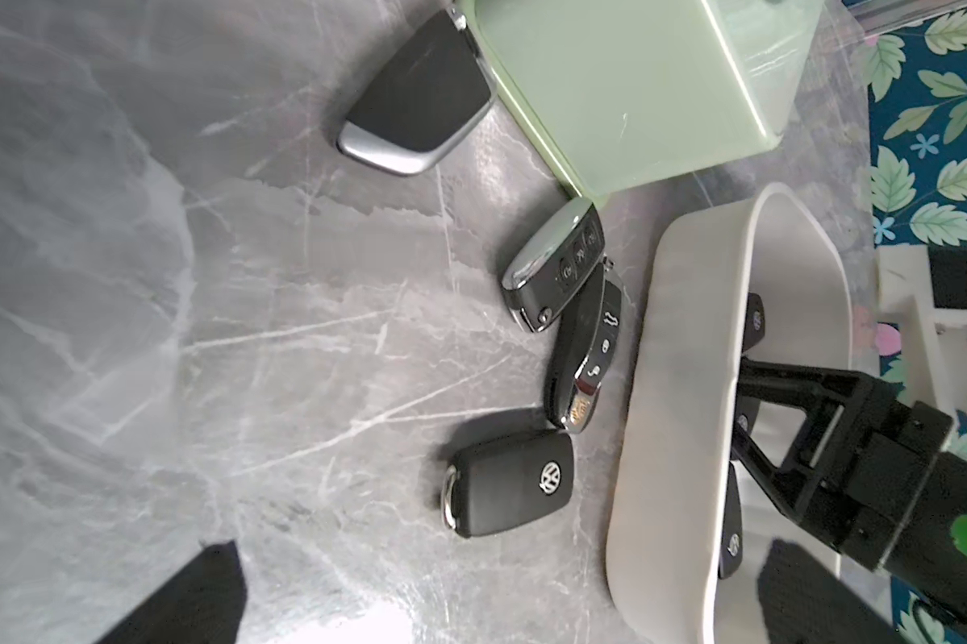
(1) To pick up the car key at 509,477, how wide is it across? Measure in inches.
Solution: Approx. 1.4 in.
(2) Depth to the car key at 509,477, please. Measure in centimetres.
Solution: Approx. 22.1 cm.
